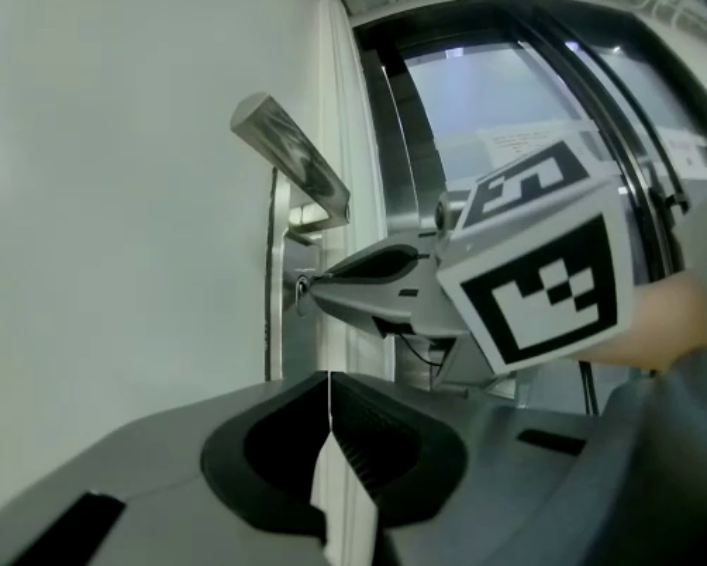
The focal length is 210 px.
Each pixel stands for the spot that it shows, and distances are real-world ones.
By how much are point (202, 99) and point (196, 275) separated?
129 millimetres

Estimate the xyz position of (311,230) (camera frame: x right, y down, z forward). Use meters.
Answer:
(-0.038, -0.049, 0.189)

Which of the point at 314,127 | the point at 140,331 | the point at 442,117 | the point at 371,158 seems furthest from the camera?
the point at 442,117

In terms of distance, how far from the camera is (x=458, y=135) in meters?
0.603

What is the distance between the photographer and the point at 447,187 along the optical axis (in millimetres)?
607

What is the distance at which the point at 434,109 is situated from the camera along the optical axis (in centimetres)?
63.9

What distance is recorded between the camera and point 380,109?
598mm

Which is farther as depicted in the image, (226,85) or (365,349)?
(365,349)

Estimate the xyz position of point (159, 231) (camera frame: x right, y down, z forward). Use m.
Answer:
(-0.101, -0.026, 0.083)

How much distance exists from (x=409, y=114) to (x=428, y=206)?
0.405 metres

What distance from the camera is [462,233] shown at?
0.251ft

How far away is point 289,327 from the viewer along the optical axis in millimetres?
168

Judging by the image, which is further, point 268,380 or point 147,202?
point 268,380

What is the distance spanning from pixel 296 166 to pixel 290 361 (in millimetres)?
146

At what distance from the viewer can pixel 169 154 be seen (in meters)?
0.083

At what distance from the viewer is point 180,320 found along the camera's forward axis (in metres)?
0.093

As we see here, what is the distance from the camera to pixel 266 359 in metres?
0.152

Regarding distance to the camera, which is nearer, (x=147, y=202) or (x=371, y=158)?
(x=147, y=202)

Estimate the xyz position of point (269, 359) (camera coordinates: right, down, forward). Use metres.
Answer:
(-0.065, 0.062, 0.155)

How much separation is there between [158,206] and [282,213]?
0.099 metres

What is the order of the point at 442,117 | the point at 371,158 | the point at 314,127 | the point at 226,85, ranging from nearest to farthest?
the point at 226,85, the point at 314,127, the point at 371,158, the point at 442,117

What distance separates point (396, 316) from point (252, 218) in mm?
126

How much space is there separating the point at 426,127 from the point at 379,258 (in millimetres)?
759
